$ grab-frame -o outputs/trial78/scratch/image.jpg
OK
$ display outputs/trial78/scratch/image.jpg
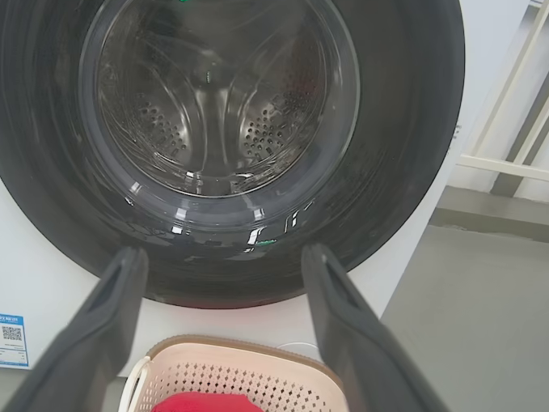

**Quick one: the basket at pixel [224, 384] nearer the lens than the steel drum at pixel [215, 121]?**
nope

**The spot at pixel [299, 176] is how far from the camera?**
about 49.6 cm

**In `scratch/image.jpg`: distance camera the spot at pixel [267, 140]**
about 47.8 cm

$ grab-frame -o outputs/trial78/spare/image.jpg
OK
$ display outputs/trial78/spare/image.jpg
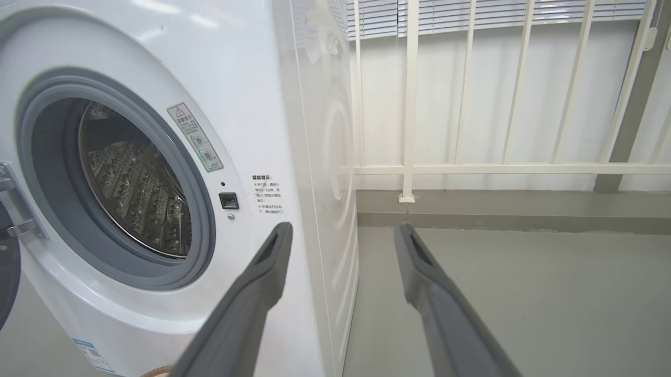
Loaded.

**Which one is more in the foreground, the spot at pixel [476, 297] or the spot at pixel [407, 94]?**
the spot at pixel [476, 297]

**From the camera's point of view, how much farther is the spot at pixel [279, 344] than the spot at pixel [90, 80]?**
about 8.5 cm

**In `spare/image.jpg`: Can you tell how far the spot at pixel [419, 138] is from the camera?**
about 113.9 cm

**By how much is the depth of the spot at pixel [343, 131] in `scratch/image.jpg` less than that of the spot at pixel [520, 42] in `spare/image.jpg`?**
48.4 cm

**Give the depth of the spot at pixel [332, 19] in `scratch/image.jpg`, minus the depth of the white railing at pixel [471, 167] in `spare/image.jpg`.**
-66.8 cm

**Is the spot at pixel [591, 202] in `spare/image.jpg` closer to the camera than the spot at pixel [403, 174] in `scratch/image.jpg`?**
nope

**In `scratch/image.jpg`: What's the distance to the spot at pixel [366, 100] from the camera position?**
about 42.2 cm

